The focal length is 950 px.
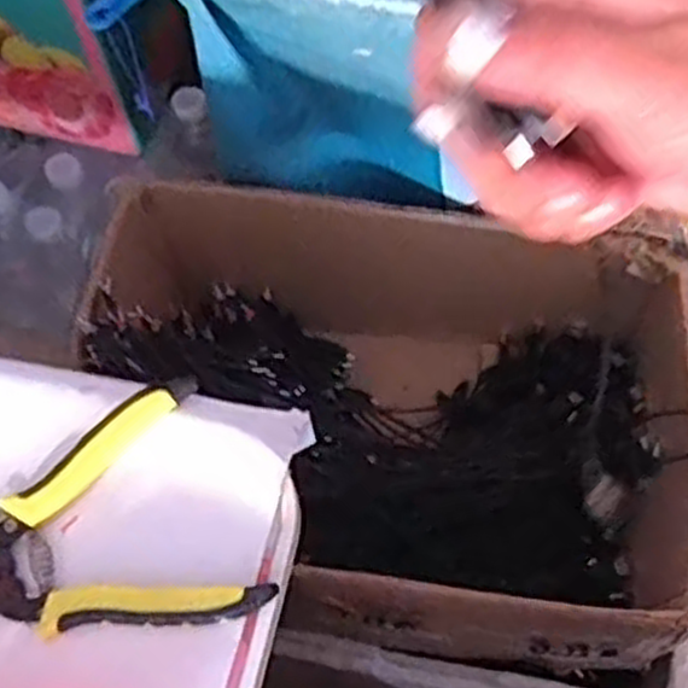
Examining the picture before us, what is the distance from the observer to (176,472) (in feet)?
1.46

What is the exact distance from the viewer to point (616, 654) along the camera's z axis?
61.5 cm

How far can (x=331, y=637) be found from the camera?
686 millimetres

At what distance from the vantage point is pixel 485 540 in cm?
69.2

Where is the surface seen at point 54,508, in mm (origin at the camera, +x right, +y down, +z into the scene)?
(-131, 77, 438)

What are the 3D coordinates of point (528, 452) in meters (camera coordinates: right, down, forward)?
(0.141, 0.083, 0.711)

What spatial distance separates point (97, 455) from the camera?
0.45 meters

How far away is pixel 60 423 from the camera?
1.517ft

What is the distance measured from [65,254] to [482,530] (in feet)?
1.49

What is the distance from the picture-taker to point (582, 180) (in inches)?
10.57

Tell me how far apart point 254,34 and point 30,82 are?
12.42 inches

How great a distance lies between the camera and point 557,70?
25.1 centimetres

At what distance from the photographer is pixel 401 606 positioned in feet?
1.95

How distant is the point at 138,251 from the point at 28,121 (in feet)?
0.73

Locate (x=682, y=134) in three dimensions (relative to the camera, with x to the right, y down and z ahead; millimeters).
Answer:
(87, -52, 248)
